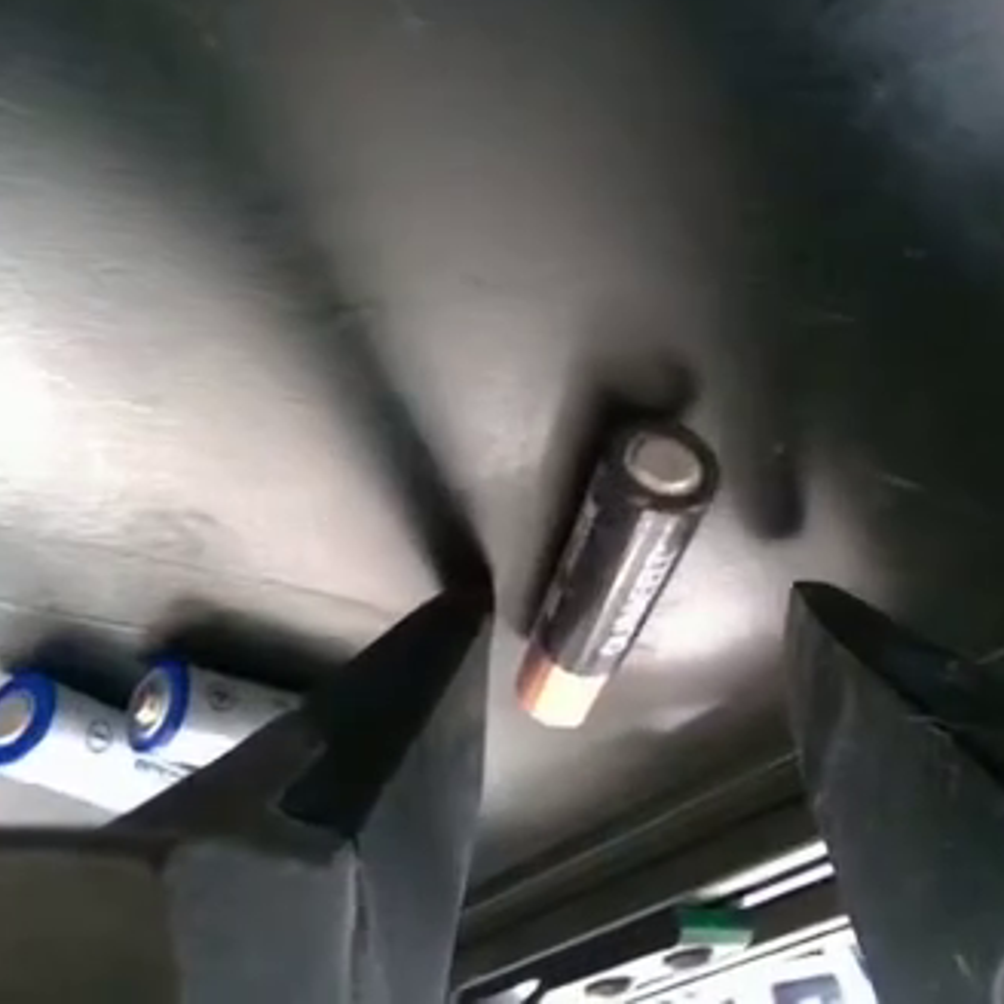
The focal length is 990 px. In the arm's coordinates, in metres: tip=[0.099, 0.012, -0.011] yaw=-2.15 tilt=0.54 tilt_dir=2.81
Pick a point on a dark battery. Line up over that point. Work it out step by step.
Dark battery: pixel (613, 567)
Going straight down, the gripper lands at: (634, 627)
Offset right in the image ≈ -0.004 m
Offset up in the image ≈ 0.019 m
Image right, in the arm's axes = (cos(yaw), sin(yaw)) = (cos(-2.15), sin(-2.15)) = (-0.547, -0.837)
Image up, in the arm's axes = (-sin(yaw), cos(yaw)) = (0.837, -0.547)
Move = offset right * image right + offset up * image up = -0.004 * (-0.547, -0.837) + 0.019 * (0.837, -0.547) = (0.018, -0.007) m
New position = tip + move = (0.099, 0.012) + (0.018, -0.007) = (0.117, 0.005) m
Distance to move = sqrt(0.018^2 + (-0.007)^2) = 0.019 m
Already lined up (within 0.02 m)? 0.019 < 0.02, so yes
